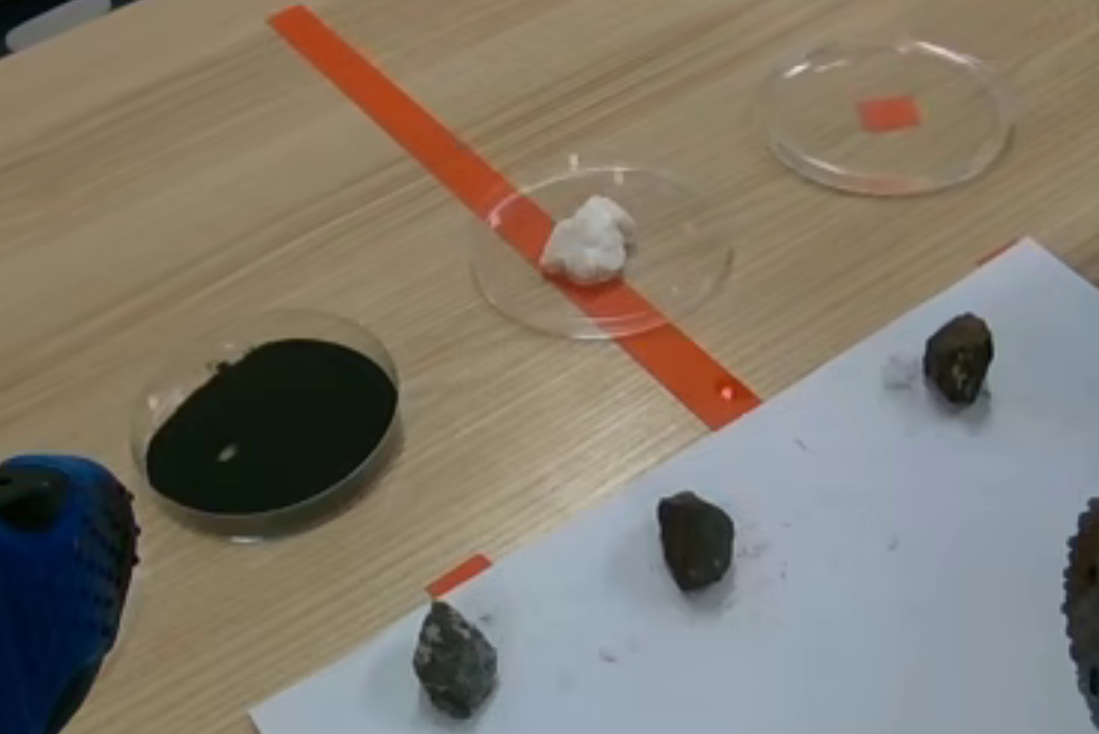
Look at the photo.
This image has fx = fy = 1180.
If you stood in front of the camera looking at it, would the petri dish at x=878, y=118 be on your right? No.
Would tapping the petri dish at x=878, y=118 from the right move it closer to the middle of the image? Yes.
